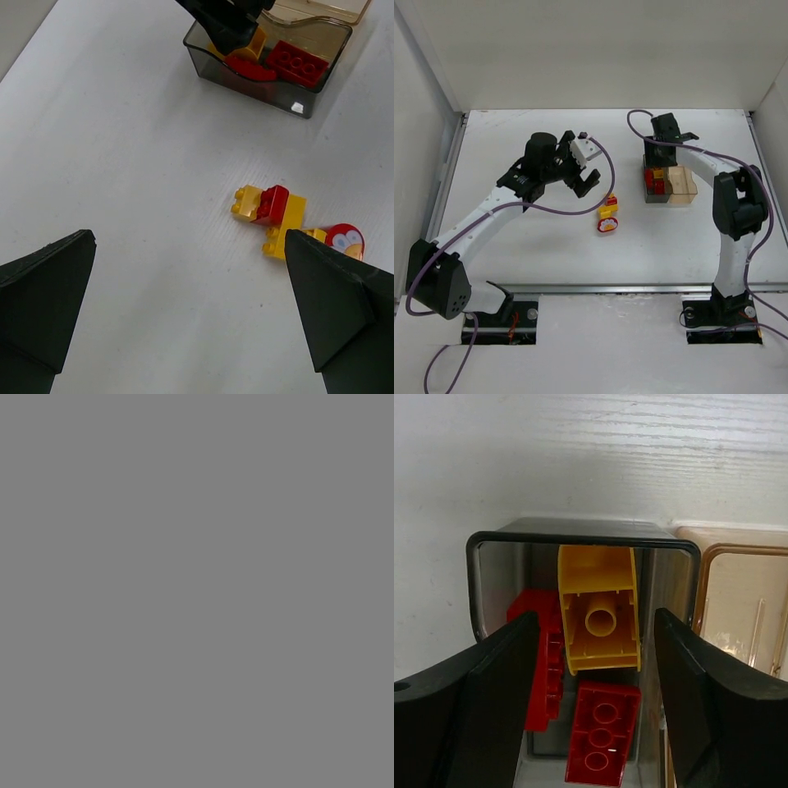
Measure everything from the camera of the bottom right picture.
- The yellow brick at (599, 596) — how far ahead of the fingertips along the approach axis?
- 0.8 cm.
